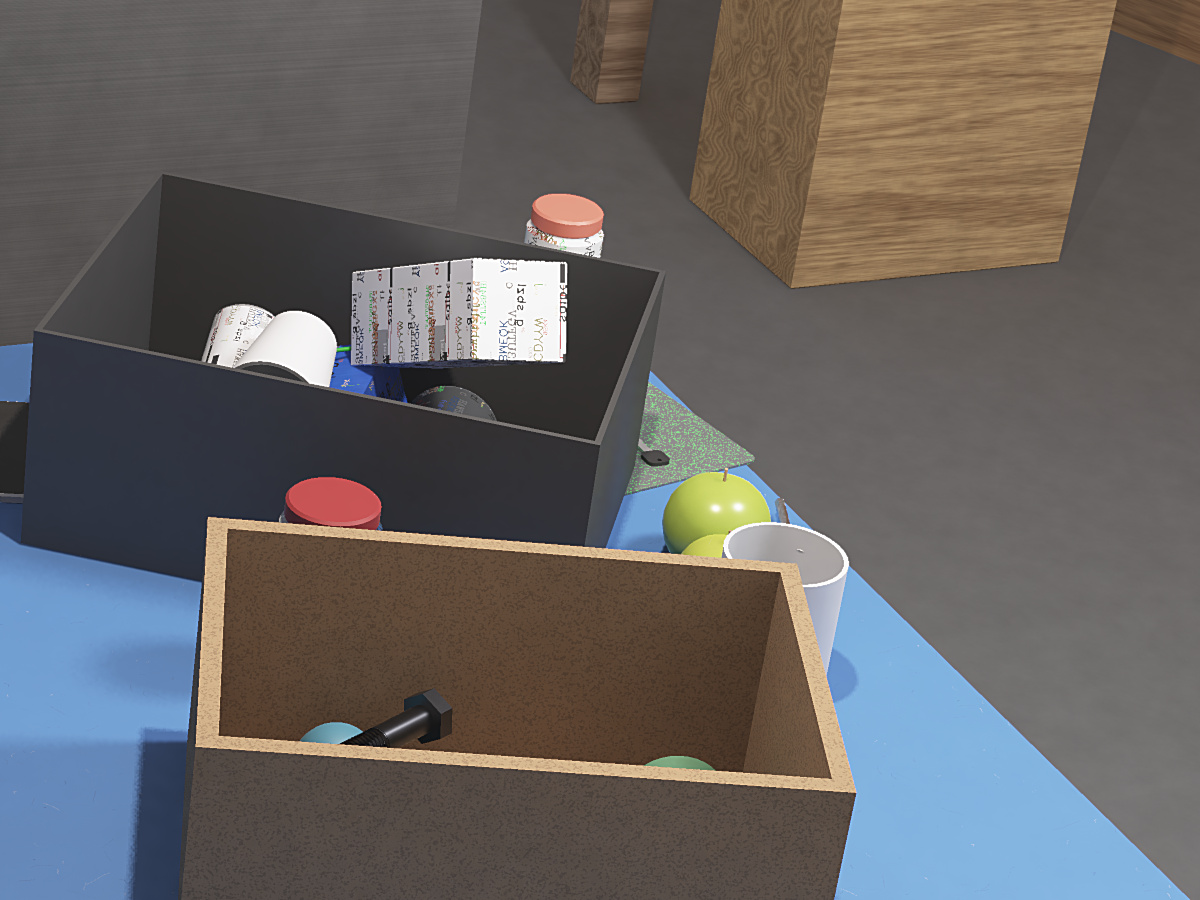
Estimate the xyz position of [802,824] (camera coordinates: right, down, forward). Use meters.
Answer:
(0.117, 0.217, 1.884)

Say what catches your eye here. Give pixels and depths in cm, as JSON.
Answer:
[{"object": "box", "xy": [460, 314], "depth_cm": 227.8}]

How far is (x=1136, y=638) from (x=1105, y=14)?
1122 mm

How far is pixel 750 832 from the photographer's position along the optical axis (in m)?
1.884

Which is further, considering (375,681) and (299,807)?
(375,681)

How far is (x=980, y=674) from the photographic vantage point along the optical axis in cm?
369.0

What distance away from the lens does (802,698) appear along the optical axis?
1.989 meters

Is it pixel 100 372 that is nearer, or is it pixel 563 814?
pixel 563 814

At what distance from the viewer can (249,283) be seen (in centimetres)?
253.0

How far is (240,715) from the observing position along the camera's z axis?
211.1cm

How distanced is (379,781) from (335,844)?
0.050m

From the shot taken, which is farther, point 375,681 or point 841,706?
point 841,706

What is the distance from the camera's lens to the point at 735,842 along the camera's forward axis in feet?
6.189

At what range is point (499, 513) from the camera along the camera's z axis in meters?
2.243

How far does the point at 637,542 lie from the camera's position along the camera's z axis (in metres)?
2.447

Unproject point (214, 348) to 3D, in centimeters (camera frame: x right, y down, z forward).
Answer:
(-27.7, -7.3, 233.4)

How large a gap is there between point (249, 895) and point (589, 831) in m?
0.200

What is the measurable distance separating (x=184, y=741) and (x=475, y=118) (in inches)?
113.62
